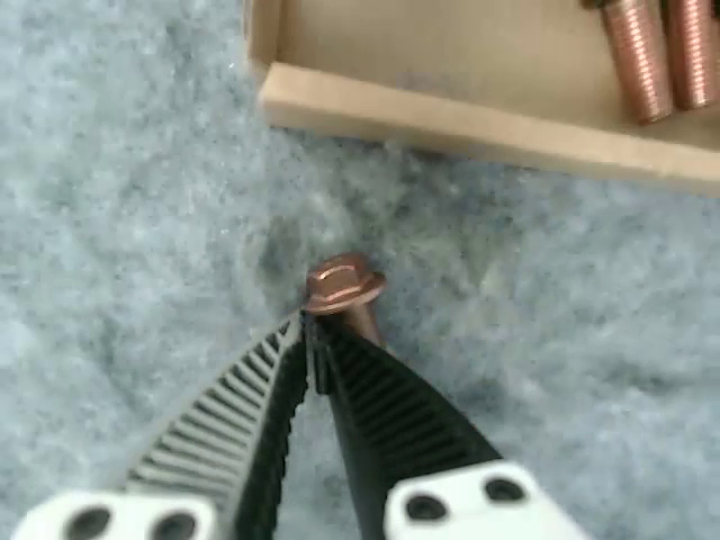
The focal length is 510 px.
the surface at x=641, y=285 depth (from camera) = 14.1 cm
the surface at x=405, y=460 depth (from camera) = 8.2 cm
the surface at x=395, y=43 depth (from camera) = 12.2 cm
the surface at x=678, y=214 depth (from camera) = 13.8 cm
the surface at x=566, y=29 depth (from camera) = 12.6 cm
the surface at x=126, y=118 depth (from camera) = 11.8 cm
